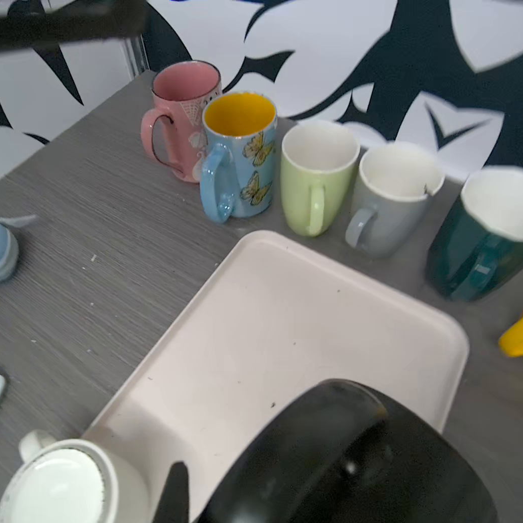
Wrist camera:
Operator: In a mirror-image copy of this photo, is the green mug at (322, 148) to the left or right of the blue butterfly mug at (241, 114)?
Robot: left
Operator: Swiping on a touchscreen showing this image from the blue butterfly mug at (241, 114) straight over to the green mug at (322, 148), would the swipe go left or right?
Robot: right
